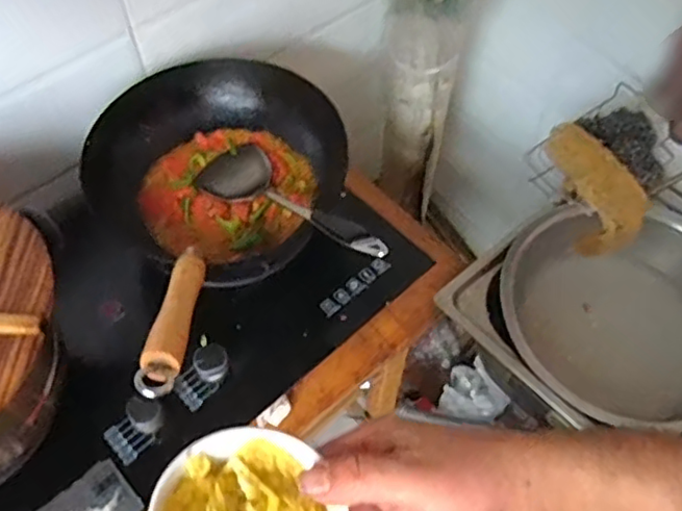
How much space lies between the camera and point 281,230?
31.46 inches

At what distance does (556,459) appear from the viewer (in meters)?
0.343

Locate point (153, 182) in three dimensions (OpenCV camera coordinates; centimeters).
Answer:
(-24.5, -9.5, 84.3)

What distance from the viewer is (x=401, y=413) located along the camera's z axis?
1.293 m

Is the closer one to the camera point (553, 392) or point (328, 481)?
point (328, 481)

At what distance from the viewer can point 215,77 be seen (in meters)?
0.877

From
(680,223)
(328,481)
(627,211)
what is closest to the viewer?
(328,481)

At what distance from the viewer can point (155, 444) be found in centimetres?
75.3

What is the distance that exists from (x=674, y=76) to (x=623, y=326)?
16.28 inches

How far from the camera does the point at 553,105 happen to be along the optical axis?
3.793 feet

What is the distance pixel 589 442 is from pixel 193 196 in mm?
611

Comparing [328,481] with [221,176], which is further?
[221,176]

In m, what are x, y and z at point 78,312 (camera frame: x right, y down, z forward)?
(-0.319, 0.070, 0.780)

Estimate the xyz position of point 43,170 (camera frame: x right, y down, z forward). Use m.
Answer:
(-0.408, -0.117, 0.882)

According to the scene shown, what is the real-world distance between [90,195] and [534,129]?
0.828m

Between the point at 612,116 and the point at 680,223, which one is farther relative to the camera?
the point at 680,223

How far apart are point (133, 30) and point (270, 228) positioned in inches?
12.20

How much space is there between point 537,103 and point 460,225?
1.585 ft

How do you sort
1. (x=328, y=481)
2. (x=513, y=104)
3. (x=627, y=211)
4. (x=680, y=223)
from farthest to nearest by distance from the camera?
1. (x=513, y=104)
2. (x=680, y=223)
3. (x=627, y=211)
4. (x=328, y=481)

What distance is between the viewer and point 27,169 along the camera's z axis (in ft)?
2.854

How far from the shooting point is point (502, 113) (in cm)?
126.6

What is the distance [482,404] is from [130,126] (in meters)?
0.834

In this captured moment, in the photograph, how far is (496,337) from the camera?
0.889m
